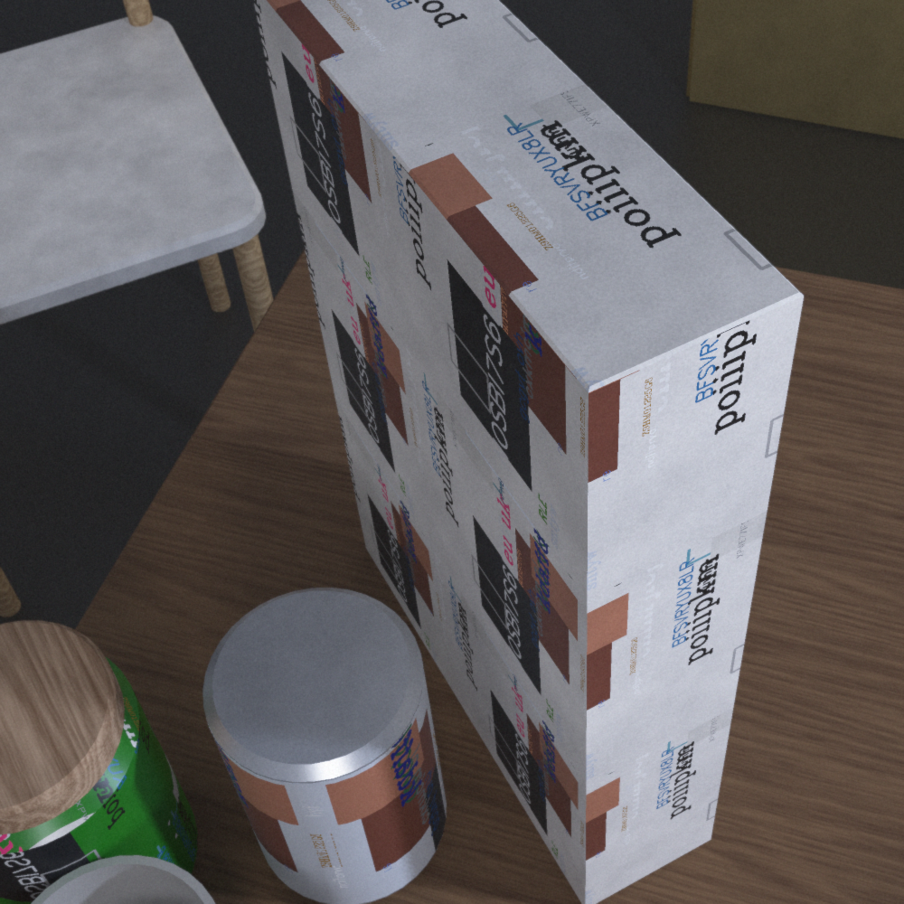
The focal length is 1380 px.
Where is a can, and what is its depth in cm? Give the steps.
Position in the image: (330, 742)
Edges: (225, 764), (433, 729)
Span in the image = sqrt((433 - 225)^2 + (764 - 729)^2) = 211 px
Actual span ≈ 7.2 cm
Distance from the camera = focal length * actual span / span in the image = 1380 * 7.2 / 211 = 47.1 cm
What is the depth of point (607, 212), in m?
0.326
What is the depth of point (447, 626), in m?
0.530
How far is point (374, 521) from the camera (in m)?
0.577
